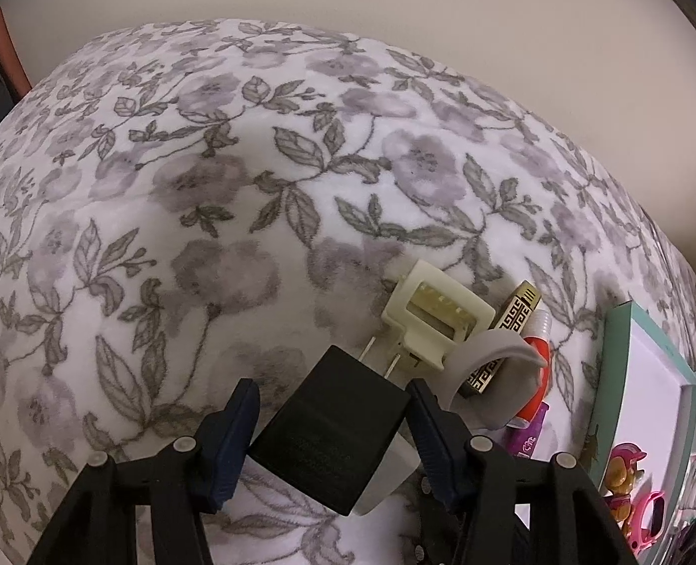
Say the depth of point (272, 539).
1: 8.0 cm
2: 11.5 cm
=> 2
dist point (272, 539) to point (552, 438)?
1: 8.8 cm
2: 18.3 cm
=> 2
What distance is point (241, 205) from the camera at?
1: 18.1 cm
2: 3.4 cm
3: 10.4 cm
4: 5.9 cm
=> 1
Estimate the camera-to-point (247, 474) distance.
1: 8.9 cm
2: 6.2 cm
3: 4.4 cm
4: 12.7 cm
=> 4
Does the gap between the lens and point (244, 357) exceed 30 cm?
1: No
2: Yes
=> 1
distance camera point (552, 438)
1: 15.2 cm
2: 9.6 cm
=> 1
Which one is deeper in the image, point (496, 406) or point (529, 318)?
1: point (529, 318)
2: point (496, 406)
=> 1
